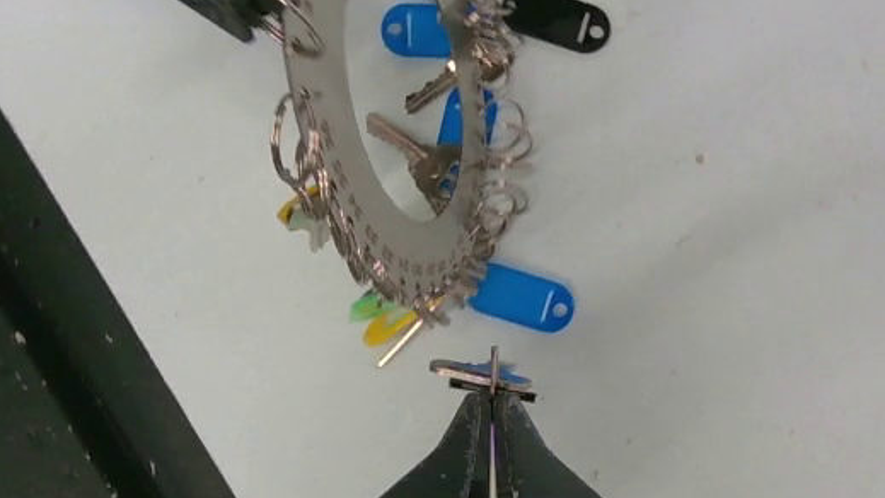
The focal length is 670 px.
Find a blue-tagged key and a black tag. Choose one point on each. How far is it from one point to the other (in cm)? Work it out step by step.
Blue-tagged key: at (527, 299), depth: about 28.7 cm
Black tag: at (546, 16), depth: about 29.2 cm
Offset in the image plane: about 12.5 cm
Depth offset = 29.2 - 28.7 = 0.5 cm
Total distance = sqrt(offset in the image plane^2 + depth offset^2) = sqrt(12.5^2 + 0.5^2) = 12.5 cm
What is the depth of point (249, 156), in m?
0.288
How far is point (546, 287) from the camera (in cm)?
28.8
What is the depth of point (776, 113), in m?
0.300
